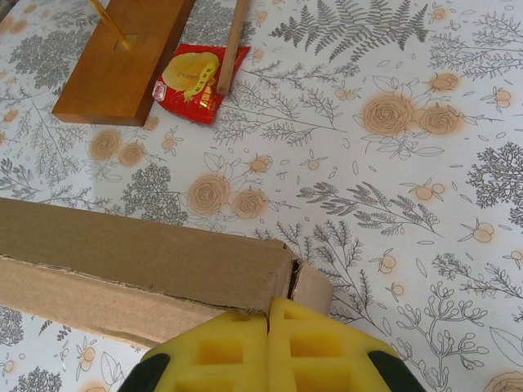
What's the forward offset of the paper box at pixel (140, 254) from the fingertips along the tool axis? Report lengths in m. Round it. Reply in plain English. The along-axis distance from the fingertips to the paper box at pixel (140, 254) works out to 0.02 metres.
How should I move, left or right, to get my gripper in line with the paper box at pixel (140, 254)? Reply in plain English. To line up with the paper box at pixel (140, 254), the gripper must shift left.
